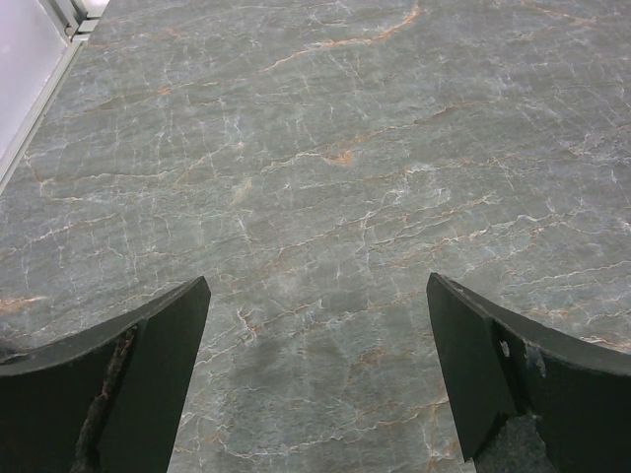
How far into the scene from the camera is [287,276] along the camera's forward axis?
240mm

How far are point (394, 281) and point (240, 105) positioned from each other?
20.2 centimetres

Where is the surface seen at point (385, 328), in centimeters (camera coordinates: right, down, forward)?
(3.7, 5.2, 21.9)

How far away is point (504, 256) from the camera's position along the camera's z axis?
0.783 ft

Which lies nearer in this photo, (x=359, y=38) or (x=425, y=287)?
(x=425, y=287)

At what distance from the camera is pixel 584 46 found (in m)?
0.343

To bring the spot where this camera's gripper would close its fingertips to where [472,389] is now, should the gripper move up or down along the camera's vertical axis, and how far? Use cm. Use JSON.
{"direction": "down", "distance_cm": 2.4}

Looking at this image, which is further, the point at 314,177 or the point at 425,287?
the point at 314,177

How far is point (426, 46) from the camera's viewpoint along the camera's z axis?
0.356m

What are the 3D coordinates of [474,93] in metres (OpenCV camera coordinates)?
(0.127, -0.120, 0.319)

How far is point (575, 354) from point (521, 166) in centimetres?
23.4

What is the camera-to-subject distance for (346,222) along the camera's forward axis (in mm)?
259

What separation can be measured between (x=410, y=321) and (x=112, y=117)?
11.69 inches

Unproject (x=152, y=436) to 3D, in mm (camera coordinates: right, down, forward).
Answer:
(-44, 52, 100)

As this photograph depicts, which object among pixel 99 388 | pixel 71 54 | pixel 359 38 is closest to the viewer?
pixel 99 388

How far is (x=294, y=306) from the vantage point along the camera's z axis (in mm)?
230

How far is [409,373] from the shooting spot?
20.5 cm

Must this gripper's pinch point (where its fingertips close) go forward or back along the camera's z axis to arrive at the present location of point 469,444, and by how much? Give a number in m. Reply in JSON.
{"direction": "back", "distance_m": 0.040}

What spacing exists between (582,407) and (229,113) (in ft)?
1.039

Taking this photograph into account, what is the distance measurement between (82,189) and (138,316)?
23.6cm

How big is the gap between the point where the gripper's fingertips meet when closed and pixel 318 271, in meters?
0.092

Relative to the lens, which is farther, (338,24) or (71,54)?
(71,54)

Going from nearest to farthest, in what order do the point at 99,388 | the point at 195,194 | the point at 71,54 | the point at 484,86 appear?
the point at 99,388, the point at 195,194, the point at 484,86, the point at 71,54

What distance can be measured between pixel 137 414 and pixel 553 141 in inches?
12.33

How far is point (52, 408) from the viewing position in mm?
64

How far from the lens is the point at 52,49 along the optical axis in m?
0.447

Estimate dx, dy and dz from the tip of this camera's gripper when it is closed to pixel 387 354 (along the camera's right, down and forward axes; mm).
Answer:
(38, 45, 63)
